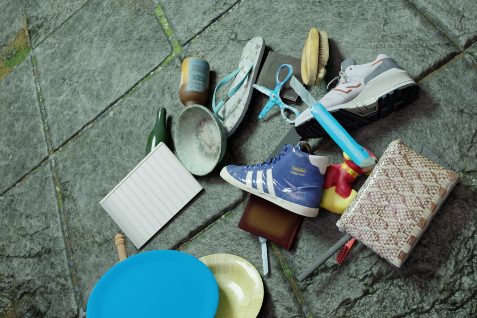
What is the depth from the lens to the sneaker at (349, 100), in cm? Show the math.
Edges: (295, 130), (413, 79)
Physical size parallel to the image plane ≈ 25.0 cm
Apparent size = √((413 - 295)² + (130 - 79)²) = 129 px
Focal length ≈ 410 px
Distance from the camera = focal length × physical size / apparent size = 410 × 25.0 / 129 = 79.5 cm
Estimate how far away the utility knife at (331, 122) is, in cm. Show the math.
Edges: (289, 83), (371, 166)
Physical size parallel to the image plane ≈ 20.9 cm
Apparent size = √((371 - 289)² + (166 - 83)²) = 117 px
Distance from the camera = focal length × physical size / apparent size = 410 × 20.9 / 117 = 73.2 cm
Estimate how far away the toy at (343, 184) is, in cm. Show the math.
Edges: (351, 158), (321, 207)
Physical size parallel to the image plane ≈ 10.5 cm
Apparent size = √((351 - 321)² + (207 - 158)²) = 57 px
Distance from the camera = focal length × physical size / apparent size = 410 × 10.5 / 57 = 75.5 cm
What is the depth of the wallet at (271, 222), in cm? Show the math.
Edges: (244, 210), (297, 233)
Physical size parallel to the image plane ≈ 11.4 cm
Apparent size = √((297 - 244)² + (233 - 210)²) = 58 px
Distance from the camera = focal length × physical size / apparent size = 410 × 11.4 / 58 = 80.6 cm
